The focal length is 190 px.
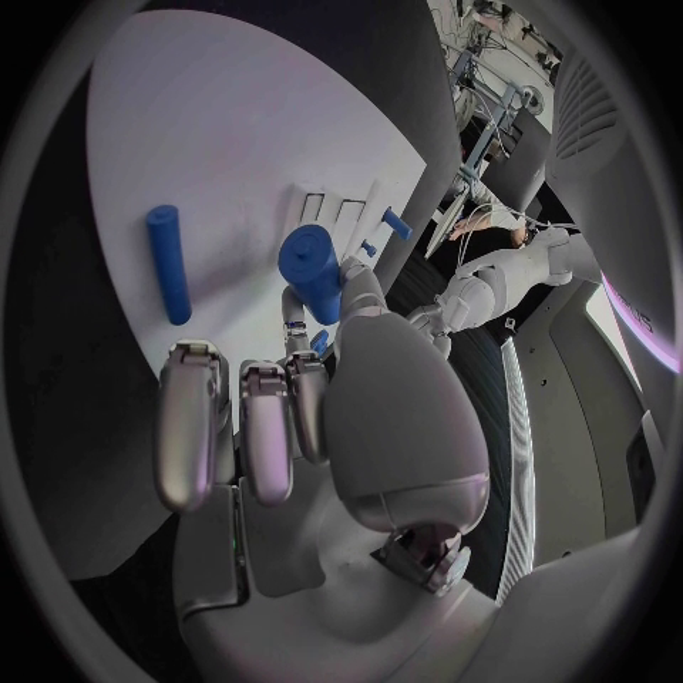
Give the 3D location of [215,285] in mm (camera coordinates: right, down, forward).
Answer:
(-80, -29, 111)

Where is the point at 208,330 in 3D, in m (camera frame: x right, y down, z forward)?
(-0.097, -0.006, 0.129)

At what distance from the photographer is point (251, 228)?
10.9cm

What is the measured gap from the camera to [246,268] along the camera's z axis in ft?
0.418

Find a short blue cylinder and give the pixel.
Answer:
(313, 272)

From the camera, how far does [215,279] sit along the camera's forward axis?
0.358 feet

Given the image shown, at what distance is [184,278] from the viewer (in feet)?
0.251

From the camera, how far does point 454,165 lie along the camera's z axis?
408 millimetres

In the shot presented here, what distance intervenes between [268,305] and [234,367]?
6.8cm

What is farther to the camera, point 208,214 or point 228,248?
point 228,248

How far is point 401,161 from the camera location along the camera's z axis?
0.657 ft

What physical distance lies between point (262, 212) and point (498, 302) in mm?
429

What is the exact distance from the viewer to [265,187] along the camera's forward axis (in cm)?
9.8

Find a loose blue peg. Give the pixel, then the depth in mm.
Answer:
(167, 261), 62 mm

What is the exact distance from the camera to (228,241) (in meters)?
0.101

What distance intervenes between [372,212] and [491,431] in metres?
1.970

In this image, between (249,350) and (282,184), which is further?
(249,350)
